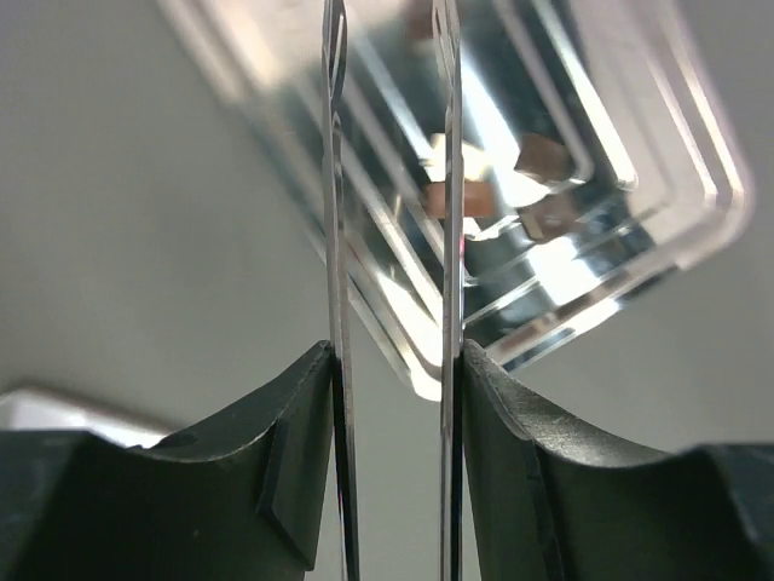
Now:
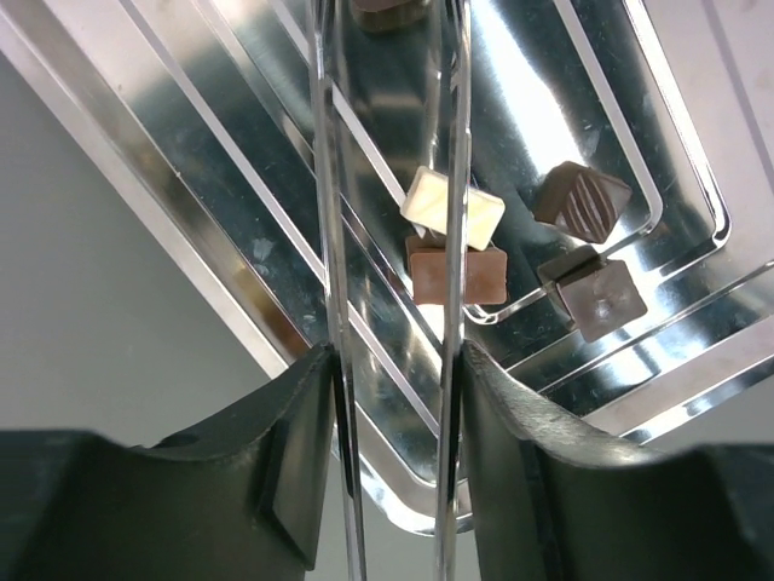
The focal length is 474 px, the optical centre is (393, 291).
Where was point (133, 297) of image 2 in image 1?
[246, 215]
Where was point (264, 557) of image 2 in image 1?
on the gripper
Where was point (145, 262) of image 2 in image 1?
[258, 191]
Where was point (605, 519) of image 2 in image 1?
on the gripper
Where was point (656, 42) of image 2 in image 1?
[574, 66]
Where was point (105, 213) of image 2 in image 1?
[236, 158]
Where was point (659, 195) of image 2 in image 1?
[584, 157]
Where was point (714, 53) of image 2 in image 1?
[608, 73]
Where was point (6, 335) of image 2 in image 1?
[156, 241]
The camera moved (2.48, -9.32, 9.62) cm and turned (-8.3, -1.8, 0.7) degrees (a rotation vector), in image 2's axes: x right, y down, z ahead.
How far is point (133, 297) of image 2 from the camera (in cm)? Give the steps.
In image 1: (246, 215)
Lens distortion: small
Corrected for the turn = (246, 215) rotated by (8.3, 1.8, -0.7) degrees = (256, 145)
Disparity in y = 145 − 297 = -152 px
Pixels from centre = 145 − 291 = -146 px
Depth = (focal length × move down − pixels from centre × move ahead) / disparity = (474 × (-9.32) − (-146) × 9.62) / (-152) = (-4417.68 − (-1404.52)) / (-152) = -3013.16 / (-152) = 19.8 cm
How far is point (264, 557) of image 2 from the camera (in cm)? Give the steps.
In image 1: it moves with the camera, so can't triangulate
Estimated depth ≈ 7.2 cm
